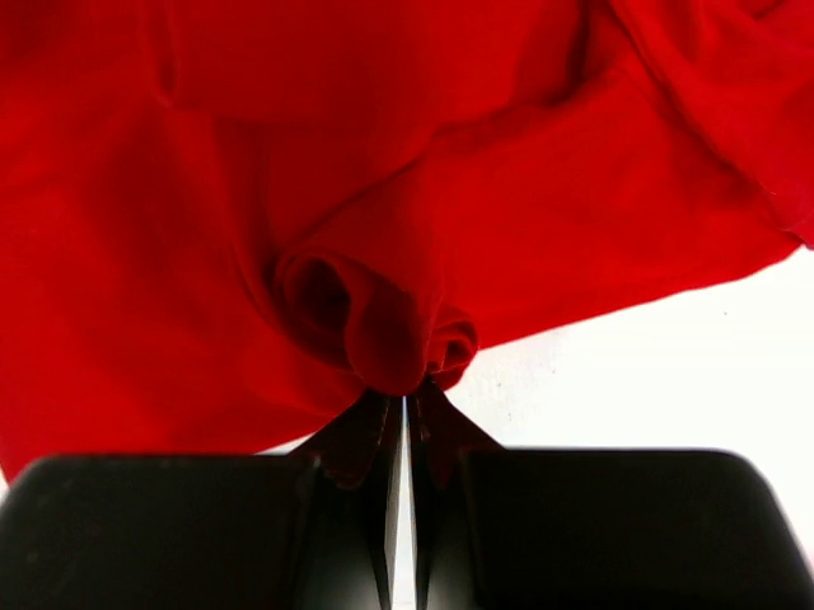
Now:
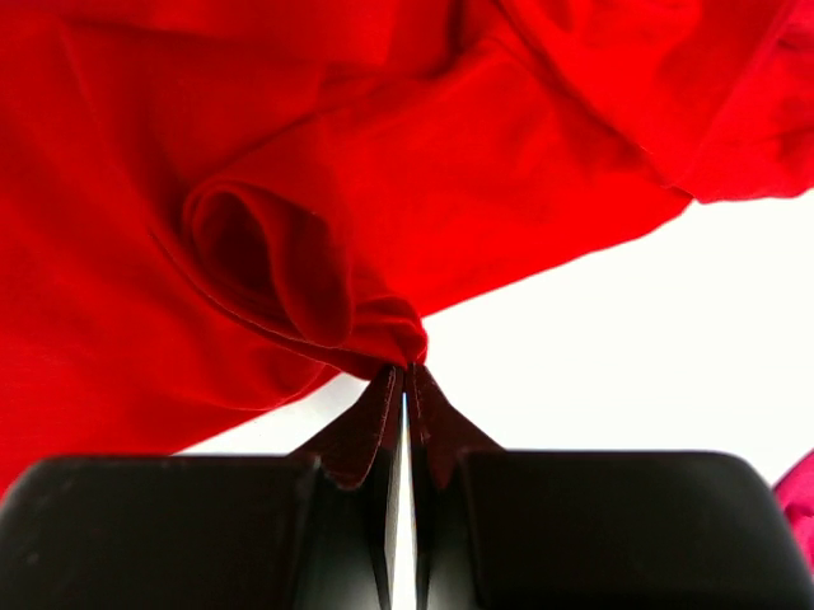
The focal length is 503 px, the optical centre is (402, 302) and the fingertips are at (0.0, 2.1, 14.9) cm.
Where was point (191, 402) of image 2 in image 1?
[277, 405]
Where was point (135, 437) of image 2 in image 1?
[220, 431]
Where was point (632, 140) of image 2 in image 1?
[753, 178]
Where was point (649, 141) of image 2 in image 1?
[770, 180]
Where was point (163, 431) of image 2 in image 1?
[248, 428]
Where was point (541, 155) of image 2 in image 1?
[651, 186]
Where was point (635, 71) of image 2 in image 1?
[761, 106]
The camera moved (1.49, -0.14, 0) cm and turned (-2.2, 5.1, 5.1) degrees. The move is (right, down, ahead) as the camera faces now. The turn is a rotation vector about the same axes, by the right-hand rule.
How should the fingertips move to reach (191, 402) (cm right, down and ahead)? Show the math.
In image 1: (277, 405)
Lens distortion: small
With the camera's turn undone = (277, 405) rotated by (2.2, -5.1, -5.1) degrees = (239, 400)
Disparity in x = 239 - 191 = 48 px
Pixels from centre = 239 - 402 = -163 px
Depth = (focal length × move right - pixels from centre × move ahead) / disparity = (503 × 1.49 - (-163) × 0) / 48 = (749.47 - 0) / 48 = 749.47 / 48 = 15.6 cm
Right of the camera = (x - centre x) × depth / focal length = (191 - 402) × 15.6 / 503 = -6.5 cm
Down from the camera = (y - centre y) × depth / focal length = (402 - 302) × 15.6 / 503 = 3.1 cm
Offset = (right, down, depth) - fingertips = (-6.5, 3.1, 15.6) - (0.0, 2.1, 14.9) = (-6.5, 1.0, 0.7) cm
Is that point where the fingertips would close? no
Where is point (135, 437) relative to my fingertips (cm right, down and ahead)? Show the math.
In image 1: (220, 431)
Lens distortion: small
With the camera's turn undone = (220, 431) rotated by (2.2, -5.1, -5.1) degrees = (182, 433)
Disparity in x = 182 - 135 = 47 px
Pixels from centre = 182 - 402 = -220 px
Depth = (focal length × move right - pixels from centre × move ahead) / disparity = (503 × 1.49 - (-220) × 0) / 47 = (749.47 - 0) / 47 = 749.47 / 47 = 15.9 cm
Right of the camera = (x - centre x) × depth / focal length = (135 - 402) × 15.9 / 503 = -8.4 cm
Down from the camera = (y - centre y) × depth / focal length = (437 - 302) × 15.9 / 503 = 4.3 cm
Offset = (right, down, depth) - fingertips = (-8.4, 4.3, 15.9) - (0.0, 2.1, 14.9) = (-8.4, 2.2, 1.0) cm
Is that point where the fingertips would close? no
